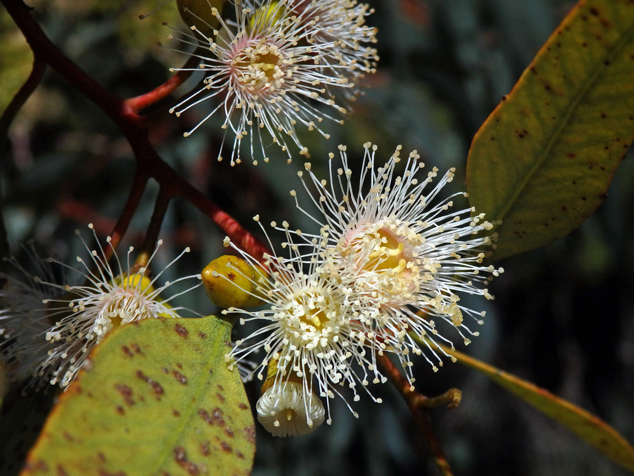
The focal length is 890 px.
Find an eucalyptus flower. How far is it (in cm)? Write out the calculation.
Location: (400, 249)
Opposite edges: (332, 154), (467, 342)
Size in the image = √((467 - 332)² + (342 - 154)²) = 231 px
Real size ≈ 2.9 cm
Distance from the camera = focal length × real size / size in the image = 890 × 2.9 / 231 = 11.2 cm
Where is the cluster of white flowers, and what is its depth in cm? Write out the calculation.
Location: (362, 285)
Opposite edges: (259, 415), (451, 171)
Size in the image = √((451 - 259)² + (415 - 171)²) = 310 px
Real size ≈ 3.8 cm
Distance from the camera = focal length × real size / size in the image = 890 × 3.8 / 310 = 10.9 cm
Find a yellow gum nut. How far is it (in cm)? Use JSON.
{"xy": [232, 282], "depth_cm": 10.2}
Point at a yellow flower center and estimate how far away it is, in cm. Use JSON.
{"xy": [259, 67], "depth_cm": 11.5}
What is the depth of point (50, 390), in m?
0.115
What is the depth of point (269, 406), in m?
0.103
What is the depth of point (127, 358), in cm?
9.2
